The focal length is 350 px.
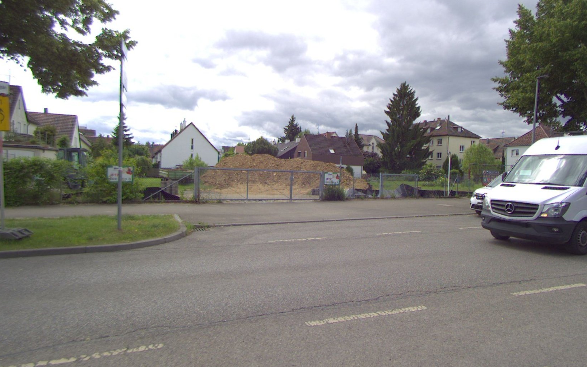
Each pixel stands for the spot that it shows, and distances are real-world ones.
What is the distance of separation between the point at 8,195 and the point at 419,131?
68888 mm

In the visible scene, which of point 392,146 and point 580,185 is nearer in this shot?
point 580,185

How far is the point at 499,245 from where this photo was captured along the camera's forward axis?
7850 millimetres

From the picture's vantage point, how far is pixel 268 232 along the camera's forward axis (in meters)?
8.79

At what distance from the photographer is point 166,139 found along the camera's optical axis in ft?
208

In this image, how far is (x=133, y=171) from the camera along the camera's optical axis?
1344 cm

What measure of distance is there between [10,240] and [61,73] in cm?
365

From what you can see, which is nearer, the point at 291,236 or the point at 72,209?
the point at 291,236

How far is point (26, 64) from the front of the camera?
8.14m

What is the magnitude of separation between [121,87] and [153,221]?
3.16m

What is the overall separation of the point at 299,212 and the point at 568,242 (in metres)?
7.44

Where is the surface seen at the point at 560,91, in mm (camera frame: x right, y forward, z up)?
(13778, 17953, 4576)

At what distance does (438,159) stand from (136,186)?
72.3m

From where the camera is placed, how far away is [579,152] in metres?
7.75

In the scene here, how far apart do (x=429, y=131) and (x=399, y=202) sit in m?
64.1

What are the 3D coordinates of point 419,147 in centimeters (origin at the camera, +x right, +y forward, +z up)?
(2579, 7205, 719)

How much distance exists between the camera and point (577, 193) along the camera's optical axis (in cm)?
736

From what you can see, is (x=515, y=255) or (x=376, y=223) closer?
(x=515, y=255)

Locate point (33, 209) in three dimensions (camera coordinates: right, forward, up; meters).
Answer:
(-7.38, 10.15, -0.71)

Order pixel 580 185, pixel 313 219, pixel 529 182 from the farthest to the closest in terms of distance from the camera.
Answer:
pixel 313 219
pixel 529 182
pixel 580 185

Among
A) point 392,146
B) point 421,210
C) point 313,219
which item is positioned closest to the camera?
point 313,219

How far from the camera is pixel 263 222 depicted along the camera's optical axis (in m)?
10.3

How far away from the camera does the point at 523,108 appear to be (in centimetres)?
1898
